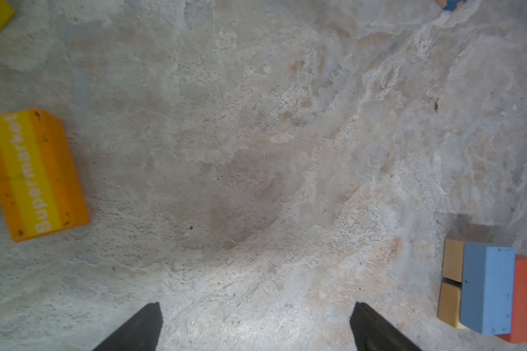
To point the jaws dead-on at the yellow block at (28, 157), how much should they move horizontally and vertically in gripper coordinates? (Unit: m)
0.113 left; 0.058 up
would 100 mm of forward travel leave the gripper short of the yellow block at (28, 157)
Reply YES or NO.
NO
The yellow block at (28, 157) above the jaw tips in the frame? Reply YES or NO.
YES
